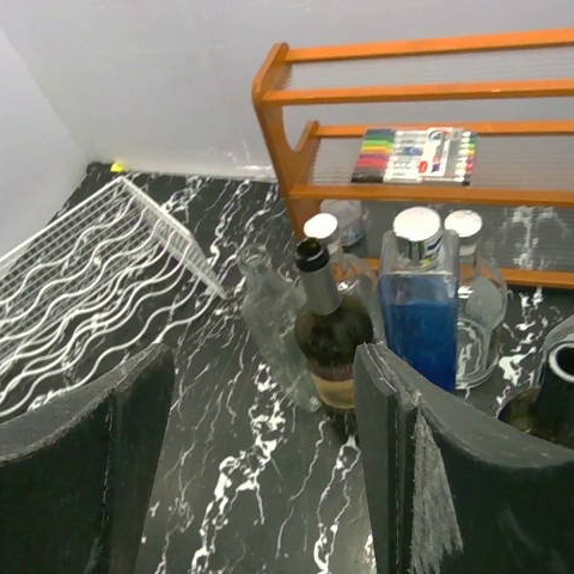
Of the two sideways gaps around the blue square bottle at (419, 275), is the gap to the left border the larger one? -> yes
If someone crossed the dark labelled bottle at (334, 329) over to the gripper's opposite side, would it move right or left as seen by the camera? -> left
